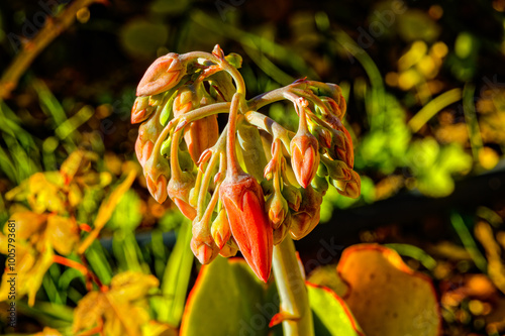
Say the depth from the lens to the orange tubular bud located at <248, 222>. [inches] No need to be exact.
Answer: 8 in
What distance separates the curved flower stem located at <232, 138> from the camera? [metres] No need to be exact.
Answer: 0.22 m
